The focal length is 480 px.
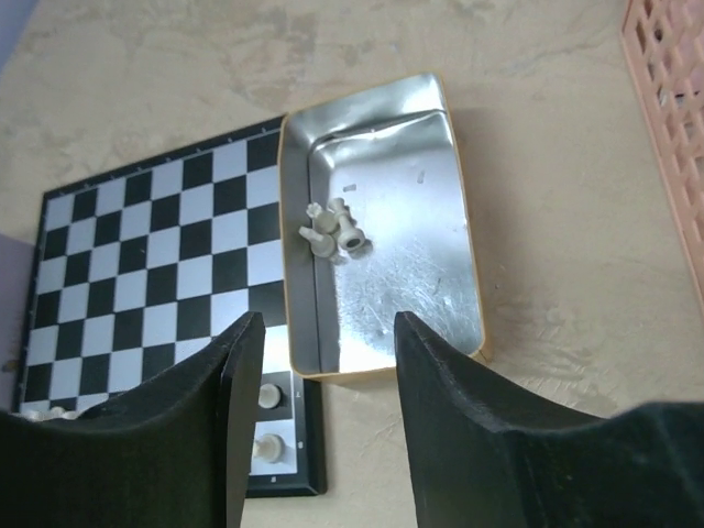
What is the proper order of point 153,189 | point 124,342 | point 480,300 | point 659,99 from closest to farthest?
point 480,300, point 659,99, point 124,342, point 153,189

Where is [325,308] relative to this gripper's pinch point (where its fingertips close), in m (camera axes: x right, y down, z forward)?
(-0.012, 0.014, 0.187)

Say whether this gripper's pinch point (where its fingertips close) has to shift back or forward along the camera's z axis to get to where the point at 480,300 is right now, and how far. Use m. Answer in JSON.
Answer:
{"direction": "forward", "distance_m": 0.106}

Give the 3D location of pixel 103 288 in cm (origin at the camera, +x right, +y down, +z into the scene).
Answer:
(-21.0, 2.1, 39.4)

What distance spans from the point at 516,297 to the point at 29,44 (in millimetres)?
653

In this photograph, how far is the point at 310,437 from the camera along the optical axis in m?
0.30

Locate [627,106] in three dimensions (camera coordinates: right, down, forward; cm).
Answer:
(17.7, -10.2, 31.4)

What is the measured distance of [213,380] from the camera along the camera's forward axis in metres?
0.09

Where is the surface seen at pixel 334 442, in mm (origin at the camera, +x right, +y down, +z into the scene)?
(-12, 117, 309)

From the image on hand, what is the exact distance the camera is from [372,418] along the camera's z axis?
0.31 meters

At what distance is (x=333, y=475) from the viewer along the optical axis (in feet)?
0.99

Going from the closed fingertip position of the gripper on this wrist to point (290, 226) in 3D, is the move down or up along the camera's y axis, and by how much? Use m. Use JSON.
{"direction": "up", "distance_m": 0.043}

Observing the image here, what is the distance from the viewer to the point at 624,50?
32.2 cm

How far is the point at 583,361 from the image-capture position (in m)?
0.28

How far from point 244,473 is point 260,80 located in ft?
1.27

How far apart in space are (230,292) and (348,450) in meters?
0.14

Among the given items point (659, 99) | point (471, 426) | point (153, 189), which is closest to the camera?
point (471, 426)

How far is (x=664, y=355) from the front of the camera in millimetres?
265

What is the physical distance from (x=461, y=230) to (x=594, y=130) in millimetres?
107

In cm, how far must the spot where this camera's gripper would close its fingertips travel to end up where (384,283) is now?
18.2

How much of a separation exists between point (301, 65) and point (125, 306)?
0.25 m

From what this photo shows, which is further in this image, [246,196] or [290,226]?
[246,196]

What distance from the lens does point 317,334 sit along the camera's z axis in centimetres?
32.7

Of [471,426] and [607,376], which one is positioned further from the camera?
[607,376]

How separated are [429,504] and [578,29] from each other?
357mm

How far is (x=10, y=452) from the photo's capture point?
0.118ft

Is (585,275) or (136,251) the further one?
(136,251)
